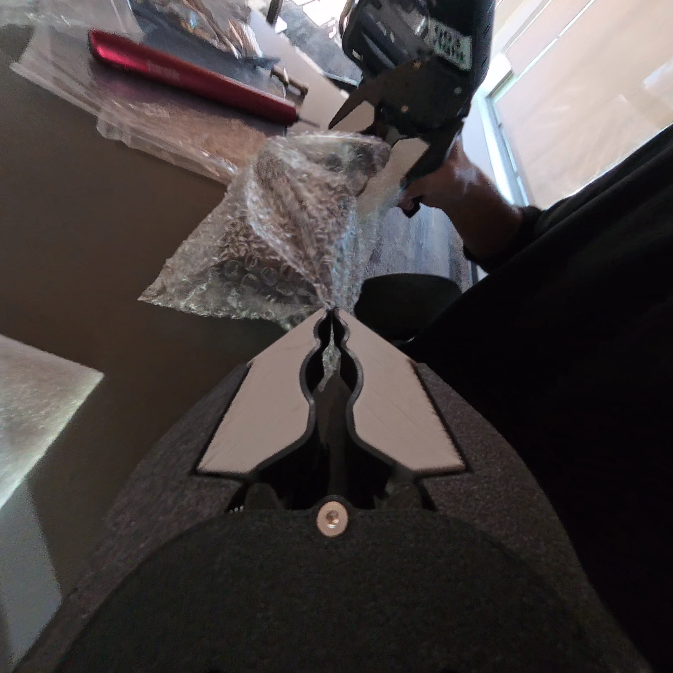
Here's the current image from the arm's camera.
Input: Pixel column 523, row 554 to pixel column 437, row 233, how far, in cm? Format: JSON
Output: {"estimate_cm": 232.7}
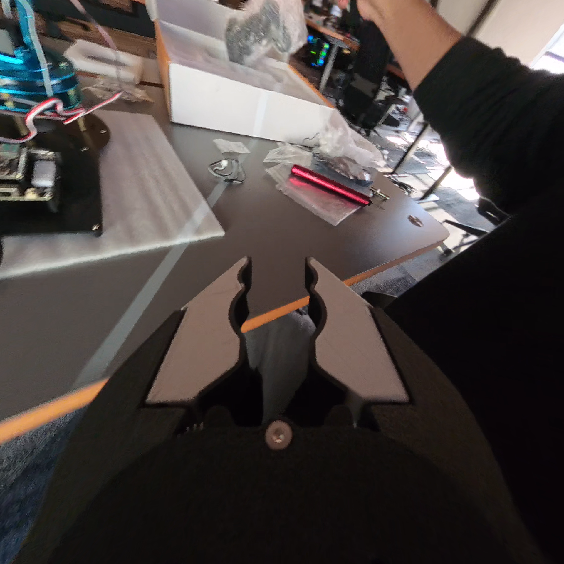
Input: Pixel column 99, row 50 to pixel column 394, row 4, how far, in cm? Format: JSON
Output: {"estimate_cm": 58.9}
